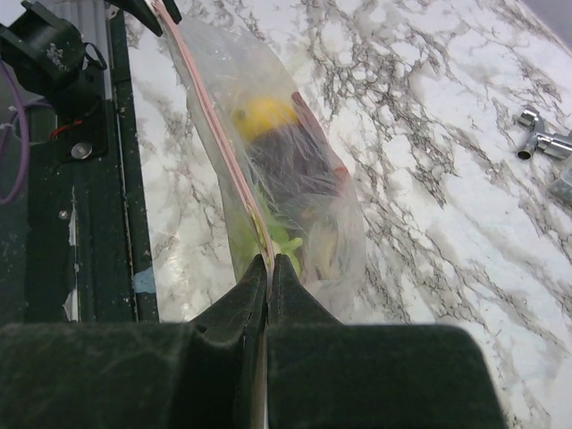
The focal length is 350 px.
farther from viewpoint the spot at (544, 254) vs the spot at (481, 123) ... The spot at (481, 123).
distant one of the spot at (401, 240), the spot at (333, 49) ... The spot at (333, 49).
camera-to-spot at (522, 385) distance ... 36.4 centimetres.
